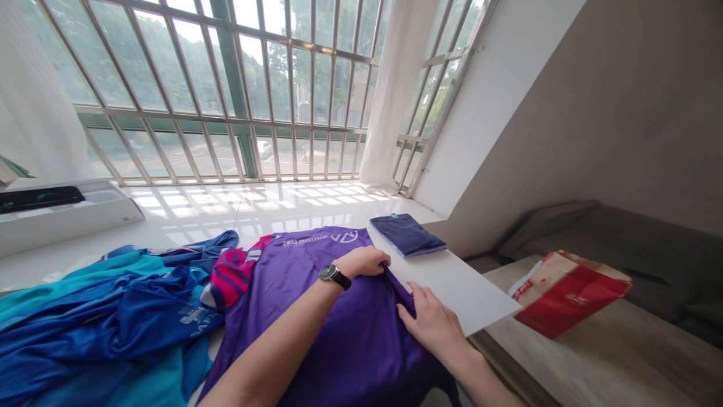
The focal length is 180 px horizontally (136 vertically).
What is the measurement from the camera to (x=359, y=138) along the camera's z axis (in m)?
1.135

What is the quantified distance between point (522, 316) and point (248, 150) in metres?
1.531

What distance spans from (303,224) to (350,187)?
641 millimetres

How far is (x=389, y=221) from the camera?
0.634 metres

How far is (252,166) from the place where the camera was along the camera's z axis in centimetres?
106.1

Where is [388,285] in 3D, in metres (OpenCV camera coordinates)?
(0.062, 0.245, 0.421)

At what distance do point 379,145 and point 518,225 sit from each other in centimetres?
106.7

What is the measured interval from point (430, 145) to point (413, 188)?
0.309m

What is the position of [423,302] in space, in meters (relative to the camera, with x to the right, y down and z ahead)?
(0.112, 0.237, 0.339)

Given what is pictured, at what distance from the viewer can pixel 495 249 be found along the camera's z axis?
1.295 metres

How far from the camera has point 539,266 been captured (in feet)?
2.149

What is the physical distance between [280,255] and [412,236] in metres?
0.386

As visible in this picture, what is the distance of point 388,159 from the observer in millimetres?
1095

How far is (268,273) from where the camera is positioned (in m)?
0.420

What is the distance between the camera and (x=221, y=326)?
0.957 feet

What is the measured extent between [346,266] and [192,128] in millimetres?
1091

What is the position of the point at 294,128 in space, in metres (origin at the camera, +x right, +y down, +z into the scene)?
(-0.360, -0.529, 0.932)

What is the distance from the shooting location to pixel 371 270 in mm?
378
